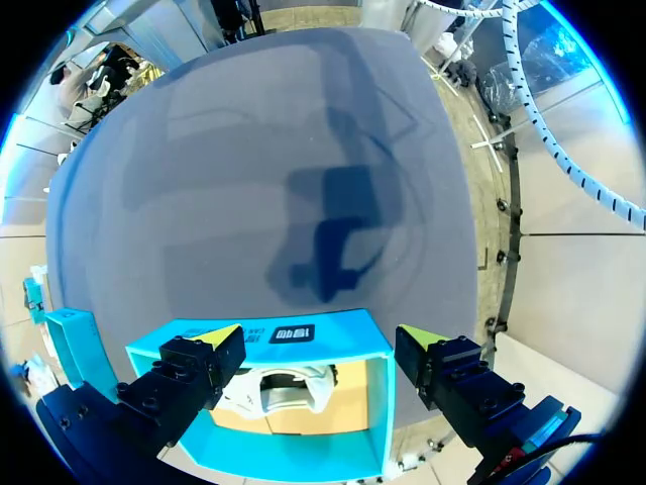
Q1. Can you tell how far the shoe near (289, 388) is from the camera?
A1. Maybe 10.9 inches.

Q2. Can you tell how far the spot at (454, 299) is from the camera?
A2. Maybe 13.0 inches.

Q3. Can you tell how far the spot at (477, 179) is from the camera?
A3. Maybe 43.3 inches.

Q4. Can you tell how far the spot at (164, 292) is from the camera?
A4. Maybe 13.0 inches.

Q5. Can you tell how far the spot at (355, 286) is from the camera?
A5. Maybe 12.9 inches.

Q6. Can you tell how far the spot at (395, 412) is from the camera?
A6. Maybe 13.1 inches.

